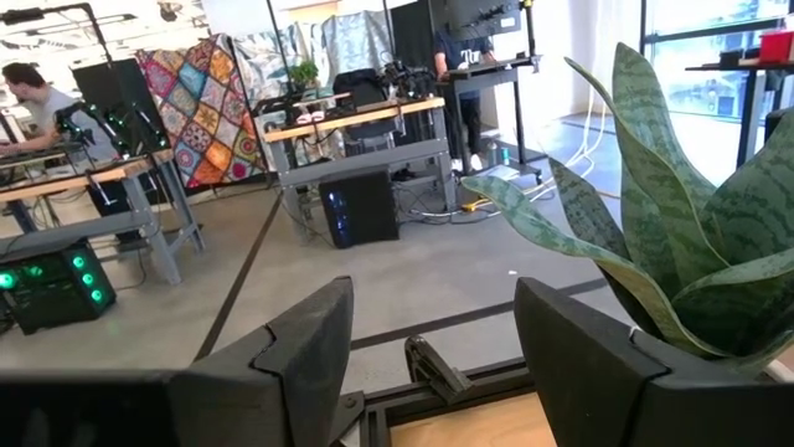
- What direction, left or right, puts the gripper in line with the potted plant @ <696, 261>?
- right
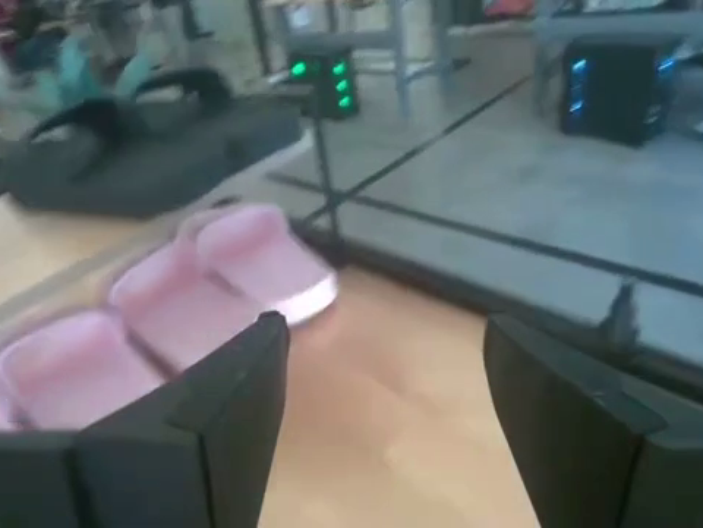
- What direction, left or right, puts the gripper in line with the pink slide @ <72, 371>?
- left
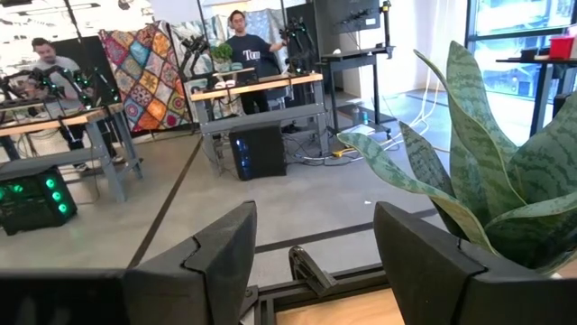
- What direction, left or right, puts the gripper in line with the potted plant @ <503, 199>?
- right
